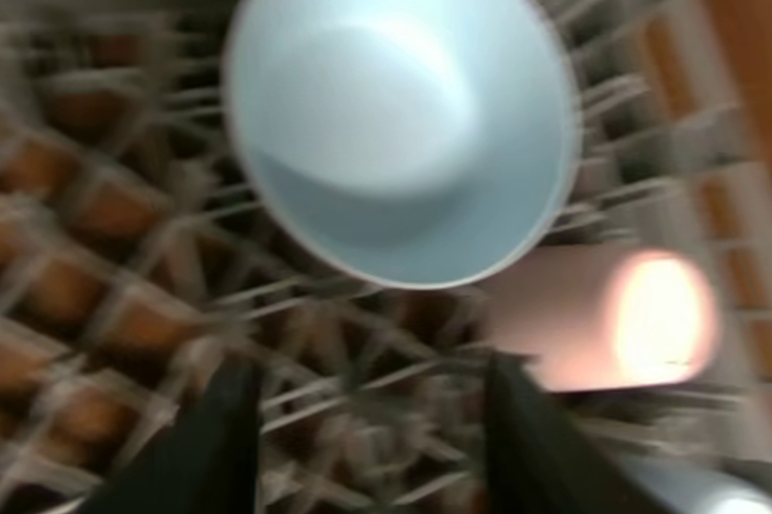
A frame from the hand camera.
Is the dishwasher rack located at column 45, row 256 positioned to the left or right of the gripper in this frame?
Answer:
Left.
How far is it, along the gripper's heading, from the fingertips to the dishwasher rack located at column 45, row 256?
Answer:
0.141 m.
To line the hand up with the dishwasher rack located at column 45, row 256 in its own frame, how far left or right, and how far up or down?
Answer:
Left: 0.140 m, then down: 0.059 m.
